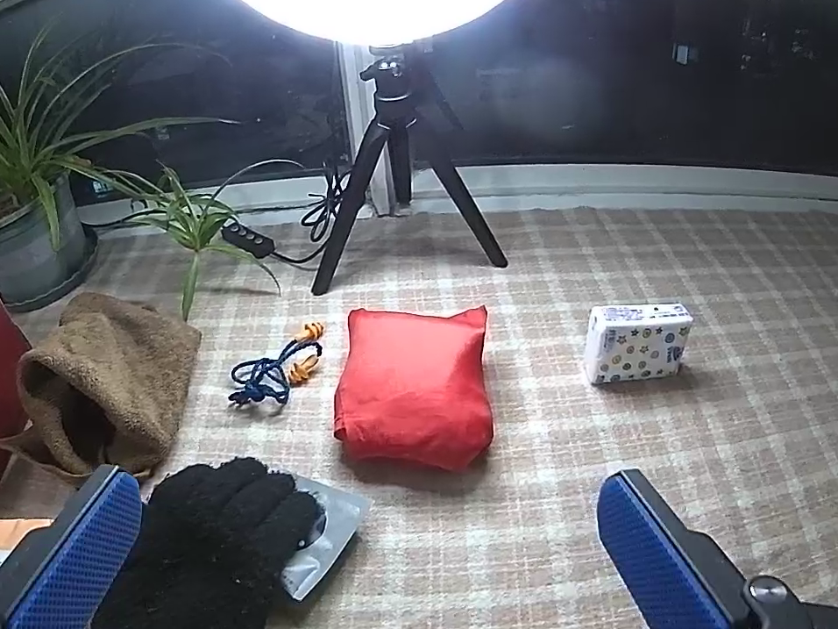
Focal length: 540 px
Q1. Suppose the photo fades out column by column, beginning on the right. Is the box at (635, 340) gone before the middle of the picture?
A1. yes

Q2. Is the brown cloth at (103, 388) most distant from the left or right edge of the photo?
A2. right

